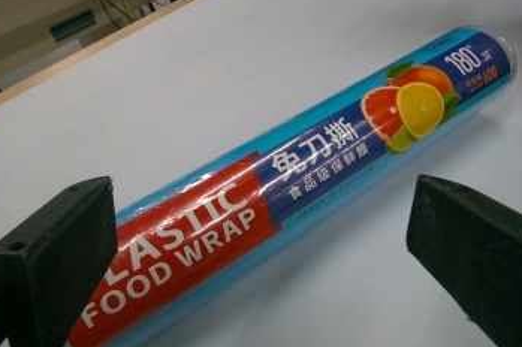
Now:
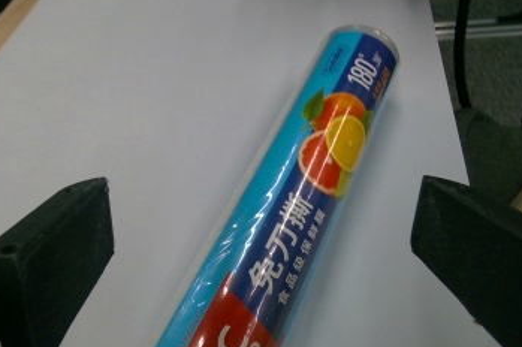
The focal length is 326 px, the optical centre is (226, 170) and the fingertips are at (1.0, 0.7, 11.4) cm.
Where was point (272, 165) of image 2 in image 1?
[336, 98]
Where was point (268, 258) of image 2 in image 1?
[296, 153]
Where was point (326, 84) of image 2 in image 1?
[420, 58]
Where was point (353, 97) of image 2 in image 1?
[443, 74]
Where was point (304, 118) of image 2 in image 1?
[384, 75]
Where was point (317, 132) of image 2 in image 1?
[392, 86]
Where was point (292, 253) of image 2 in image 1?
[320, 161]
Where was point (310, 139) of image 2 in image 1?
[381, 89]
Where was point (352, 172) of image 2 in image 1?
[416, 138]
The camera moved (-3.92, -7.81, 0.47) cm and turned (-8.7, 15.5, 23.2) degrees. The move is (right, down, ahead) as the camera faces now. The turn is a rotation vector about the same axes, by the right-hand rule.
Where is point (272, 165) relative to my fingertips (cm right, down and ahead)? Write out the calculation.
In image 1: (336, 98)
Lens distortion: small
With the camera's turn undone = (336, 98) rotated by (8.7, -15.5, -23.2) degrees = (202, 28)
Disparity in y = 28 - 165 = -137 px
Pixels from centre = 28 - 170 = -142 px
Depth = (focal length * move down - pixels from centre * move ahead) / disparity = (326 * (-7.81) - (-142) * 0.47) / (-137) = (-2546.06 - (-66.74)) / (-137) = -2479.32 / (-137) = 18.1 cm
Right of the camera = (x - centre x) * depth / focal length = (272 - 226) * 18.1 / 326 = 2.6 cm
Down from the camera = (y - centre y) * depth / focal length = (165 - 170) * 18.1 / 326 = -0.3 cm
From the fingertips = (right, down, depth) - fingertips = (2.6, -0.3, 18.1) - (1.0, 0.7, 11.4) = (1.6, -1.0, 6.7) cm
Would closing now pinch that exact spot? no
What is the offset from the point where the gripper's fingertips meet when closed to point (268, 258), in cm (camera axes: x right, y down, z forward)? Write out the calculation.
In image 1: (296, 153)
Lens distortion: small
With the camera's turn undone = (296, 153) rotated by (8.7, -15.5, -23.2) degrees = (187, 95)
Disparity in y = 95 - 258 = -163 px
Pixels from centre = 95 - 170 = -75 px
Depth = (focal length * move down - pixels from centre * move ahead) / disparity = (326 * (-7.81) - (-75) * 0.47) / (-163) = (-2546.06 - (-35.25)) / (-163) = -2510.81 / (-163) = 15.4 cm
Right of the camera = (x - centre x) * depth / focal length = (268 - 226) * 15.4 / 326 = 2.0 cm
Down from the camera = (y - centre y) * depth / focal length = (258 - 170) * 15.4 / 326 = 4.2 cm
From the fingertips = (right, down, depth) - fingertips = (2.0, 4.2, 15.4) - (1.0, 0.7, 11.4) = (1.0, 3.5, 4.0) cm
Would closing now pinch that exact spot? no
